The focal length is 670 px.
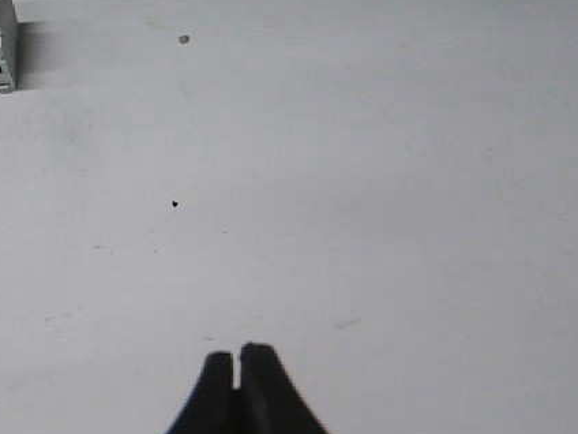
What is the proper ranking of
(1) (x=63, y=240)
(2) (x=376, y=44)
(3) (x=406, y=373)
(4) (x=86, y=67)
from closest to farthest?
1. (3) (x=406, y=373)
2. (1) (x=63, y=240)
3. (4) (x=86, y=67)
4. (2) (x=376, y=44)

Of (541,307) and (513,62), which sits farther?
(513,62)

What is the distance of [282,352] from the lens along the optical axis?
1.284 ft

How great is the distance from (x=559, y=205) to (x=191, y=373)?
276 millimetres

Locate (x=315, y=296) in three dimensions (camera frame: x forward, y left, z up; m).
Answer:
(0.416, -0.016, -0.049)

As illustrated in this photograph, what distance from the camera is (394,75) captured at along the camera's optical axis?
542 millimetres

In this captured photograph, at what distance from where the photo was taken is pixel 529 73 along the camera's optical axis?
0.557 m

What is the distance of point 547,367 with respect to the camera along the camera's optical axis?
0.402 m

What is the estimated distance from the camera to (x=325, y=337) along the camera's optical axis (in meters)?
0.399

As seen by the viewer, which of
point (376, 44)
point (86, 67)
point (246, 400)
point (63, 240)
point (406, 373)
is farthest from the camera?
point (376, 44)

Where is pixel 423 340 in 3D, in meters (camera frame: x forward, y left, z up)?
(0.405, -0.079, -0.073)

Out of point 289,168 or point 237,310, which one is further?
point 289,168

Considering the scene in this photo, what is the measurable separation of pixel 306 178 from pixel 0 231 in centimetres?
20.7

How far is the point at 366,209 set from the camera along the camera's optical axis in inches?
18.13

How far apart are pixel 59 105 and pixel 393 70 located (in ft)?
0.861

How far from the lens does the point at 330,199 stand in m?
0.462

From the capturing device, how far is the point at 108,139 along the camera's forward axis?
1.561ft

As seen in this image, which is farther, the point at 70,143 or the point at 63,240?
the point at 70,143

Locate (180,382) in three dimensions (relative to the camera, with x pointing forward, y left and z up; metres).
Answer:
(0.374, 0.061, -0.093)

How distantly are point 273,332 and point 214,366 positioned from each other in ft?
0.953

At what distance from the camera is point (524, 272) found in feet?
1.446

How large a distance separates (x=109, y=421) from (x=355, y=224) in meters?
0.199

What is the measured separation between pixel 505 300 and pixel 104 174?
274 mm
